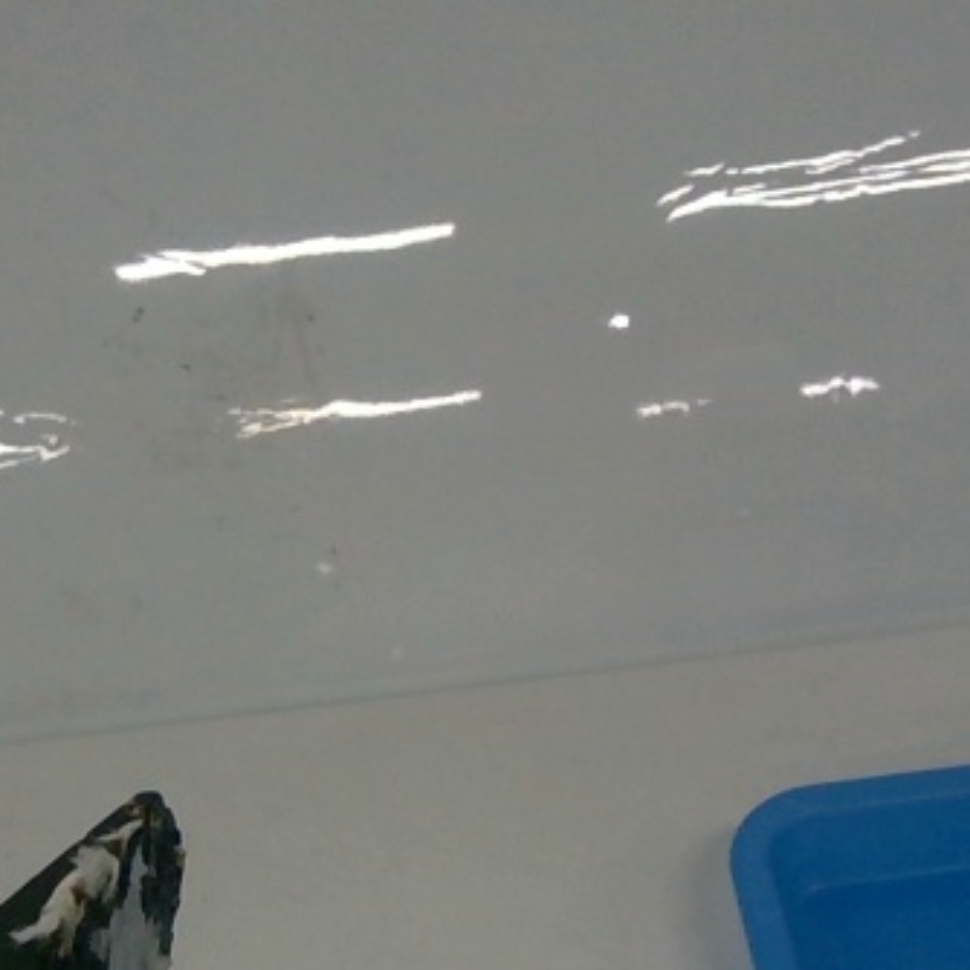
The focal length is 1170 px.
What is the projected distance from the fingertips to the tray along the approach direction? approximately 0.209 m
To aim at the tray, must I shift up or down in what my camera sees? down
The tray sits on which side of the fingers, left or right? right
